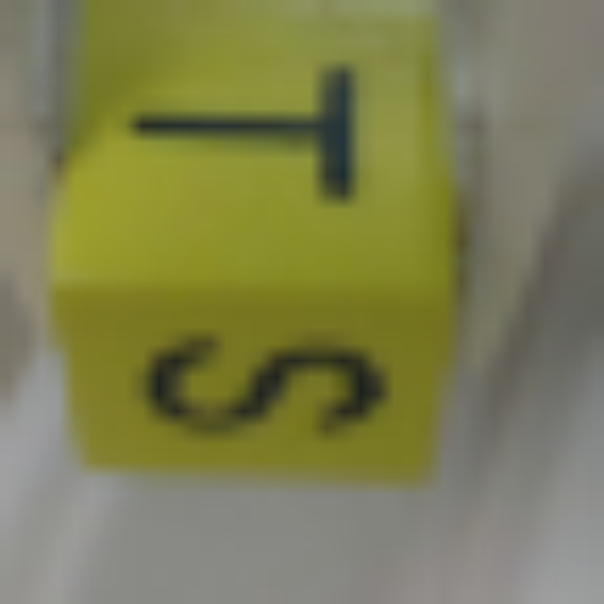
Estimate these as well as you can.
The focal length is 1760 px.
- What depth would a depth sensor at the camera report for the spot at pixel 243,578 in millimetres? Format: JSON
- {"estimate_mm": 284}
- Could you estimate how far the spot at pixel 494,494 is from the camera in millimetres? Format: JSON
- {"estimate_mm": 317}
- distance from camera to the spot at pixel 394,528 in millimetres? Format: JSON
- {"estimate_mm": 308}
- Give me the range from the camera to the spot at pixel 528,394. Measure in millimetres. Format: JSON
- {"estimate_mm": 329}
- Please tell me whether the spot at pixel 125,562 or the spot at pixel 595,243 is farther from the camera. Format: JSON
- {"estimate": "spot at pixel 595,243"}
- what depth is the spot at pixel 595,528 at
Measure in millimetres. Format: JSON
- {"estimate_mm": 308}
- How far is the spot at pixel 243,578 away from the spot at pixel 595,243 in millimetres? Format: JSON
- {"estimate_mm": 105}
